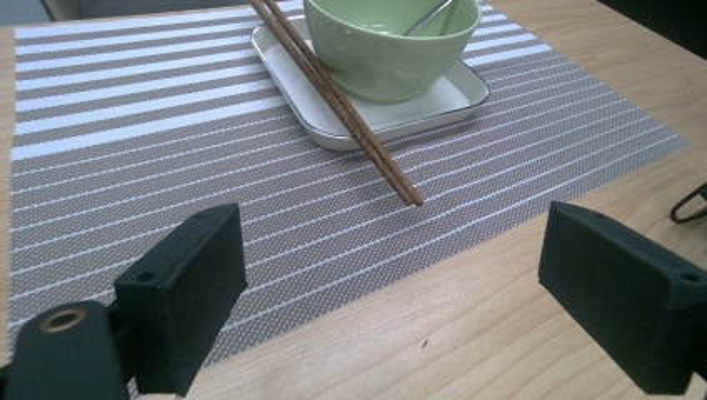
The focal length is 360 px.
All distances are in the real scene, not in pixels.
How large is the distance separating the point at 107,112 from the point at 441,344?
0.24 metres

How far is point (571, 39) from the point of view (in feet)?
1.28

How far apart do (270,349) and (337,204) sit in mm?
86

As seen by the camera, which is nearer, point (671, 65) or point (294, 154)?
point (294, 154)

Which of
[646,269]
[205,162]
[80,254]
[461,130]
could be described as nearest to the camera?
[646,269]

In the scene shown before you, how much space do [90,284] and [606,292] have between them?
0.20 meters

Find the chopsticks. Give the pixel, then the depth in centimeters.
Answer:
(337, 100), 23.6 centimeters

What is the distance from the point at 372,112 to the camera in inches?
10.28

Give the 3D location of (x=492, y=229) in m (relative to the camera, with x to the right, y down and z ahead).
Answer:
(0.083, 0.018, 0.213)

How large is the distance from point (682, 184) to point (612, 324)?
10.54 inches

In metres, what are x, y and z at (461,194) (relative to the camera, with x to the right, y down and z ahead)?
(0.068, -0.003, 0.227)

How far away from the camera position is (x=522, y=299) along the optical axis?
187mm

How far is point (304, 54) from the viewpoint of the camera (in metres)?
0.26

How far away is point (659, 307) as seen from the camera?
0.213 ft

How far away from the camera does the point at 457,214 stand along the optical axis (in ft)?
0.71

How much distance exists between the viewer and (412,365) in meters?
0.16

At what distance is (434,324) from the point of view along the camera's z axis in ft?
0.57

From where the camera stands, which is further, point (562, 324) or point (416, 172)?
point (416, 172)
